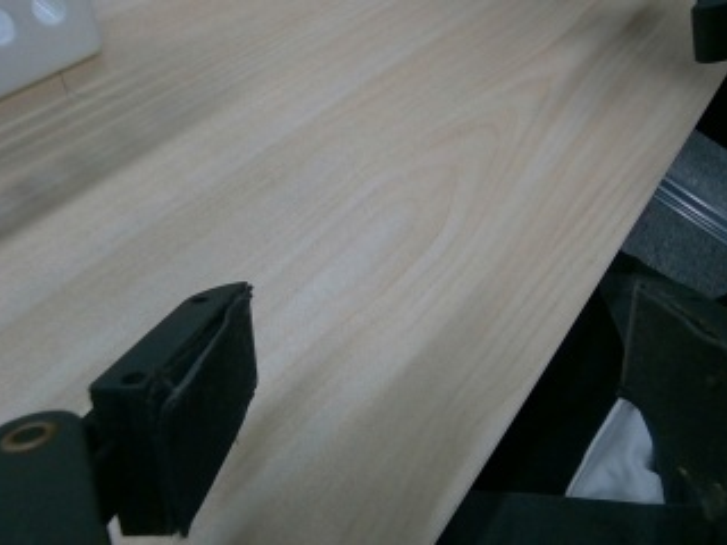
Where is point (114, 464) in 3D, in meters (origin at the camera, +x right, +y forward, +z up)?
(-0.031, 0.064, -0.024)

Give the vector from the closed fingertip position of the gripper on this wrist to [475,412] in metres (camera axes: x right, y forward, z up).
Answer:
(0.011, 0.016, -0.030)

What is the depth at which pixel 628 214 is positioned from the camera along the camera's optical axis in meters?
0.17

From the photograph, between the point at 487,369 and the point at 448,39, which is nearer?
the point at 487,369

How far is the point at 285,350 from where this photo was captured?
0.425 ft

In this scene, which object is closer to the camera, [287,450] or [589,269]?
[287,450]

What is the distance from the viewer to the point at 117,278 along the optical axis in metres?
0.13

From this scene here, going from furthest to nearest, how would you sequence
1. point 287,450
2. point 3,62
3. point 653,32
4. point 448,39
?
point 653,32 → point 448,39 → point 3,62 → point 287,450

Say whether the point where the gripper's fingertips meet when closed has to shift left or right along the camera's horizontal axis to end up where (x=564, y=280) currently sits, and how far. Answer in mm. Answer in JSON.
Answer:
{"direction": "right", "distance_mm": 46}

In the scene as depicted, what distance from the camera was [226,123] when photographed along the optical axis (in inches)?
6.51

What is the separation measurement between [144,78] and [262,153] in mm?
49

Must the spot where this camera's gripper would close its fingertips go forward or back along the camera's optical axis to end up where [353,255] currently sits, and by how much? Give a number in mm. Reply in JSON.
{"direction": "forward", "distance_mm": 35}

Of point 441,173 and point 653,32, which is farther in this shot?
point 653,32

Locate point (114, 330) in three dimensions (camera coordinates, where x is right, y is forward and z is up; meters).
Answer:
(-0.061, 0.126, -0.014)

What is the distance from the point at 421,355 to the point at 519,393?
0.03m

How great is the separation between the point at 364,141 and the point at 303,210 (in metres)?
0.04

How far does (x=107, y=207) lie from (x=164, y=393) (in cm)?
9.5

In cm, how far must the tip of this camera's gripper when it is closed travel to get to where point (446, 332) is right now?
2.9

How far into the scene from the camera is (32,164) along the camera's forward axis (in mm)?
146

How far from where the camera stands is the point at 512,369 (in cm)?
13.6

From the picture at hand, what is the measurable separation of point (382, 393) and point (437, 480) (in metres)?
0.03

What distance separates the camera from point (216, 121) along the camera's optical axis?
16.5 centimetres

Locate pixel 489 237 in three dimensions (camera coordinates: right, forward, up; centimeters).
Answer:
(4.1, 15.9, 1.1)

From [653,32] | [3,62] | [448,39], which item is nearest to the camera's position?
[3,62]

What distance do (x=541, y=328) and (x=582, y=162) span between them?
78 millimetres

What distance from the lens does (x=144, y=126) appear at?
6.28 inches

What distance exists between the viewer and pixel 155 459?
64mm
